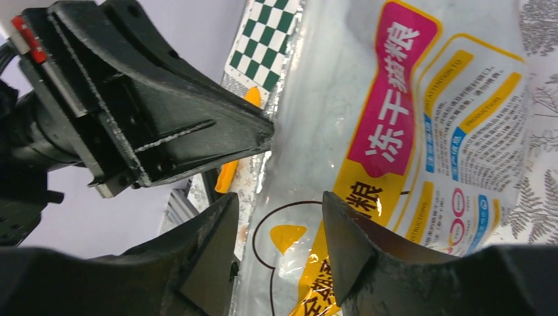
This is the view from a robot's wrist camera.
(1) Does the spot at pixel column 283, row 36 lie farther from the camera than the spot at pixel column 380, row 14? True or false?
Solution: true
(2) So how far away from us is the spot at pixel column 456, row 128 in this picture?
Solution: Looks like 0.171 meters.
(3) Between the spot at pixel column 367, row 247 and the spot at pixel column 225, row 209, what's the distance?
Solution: Best guess: 0.058 meters.
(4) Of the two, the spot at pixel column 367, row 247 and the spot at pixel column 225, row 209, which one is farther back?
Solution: I'd go with the spot at pixel column 225, row 209.
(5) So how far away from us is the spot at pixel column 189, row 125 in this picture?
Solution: I'd estimate 0.153 meters.
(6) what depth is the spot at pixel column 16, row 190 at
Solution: That's 0.201 meters.
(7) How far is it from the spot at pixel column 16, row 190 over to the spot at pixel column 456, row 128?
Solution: Roughly 0.299 meters in a straight line.
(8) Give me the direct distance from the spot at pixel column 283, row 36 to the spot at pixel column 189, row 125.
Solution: ~0.459 meters
